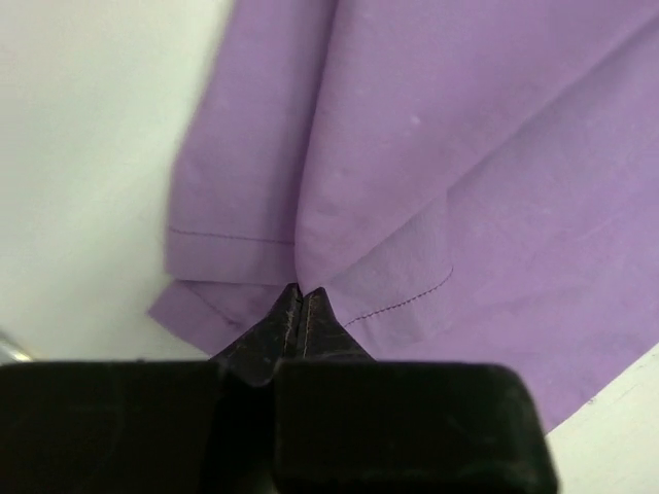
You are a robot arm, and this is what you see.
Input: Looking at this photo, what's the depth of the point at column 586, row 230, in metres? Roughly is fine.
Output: 0.18
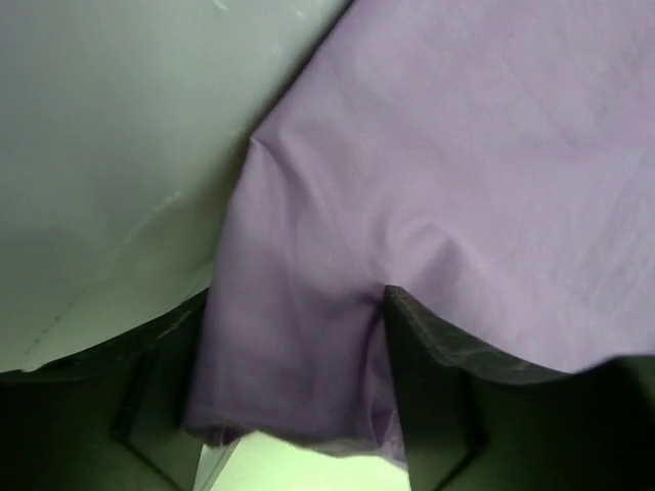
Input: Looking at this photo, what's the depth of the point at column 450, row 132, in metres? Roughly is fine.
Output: 0.16
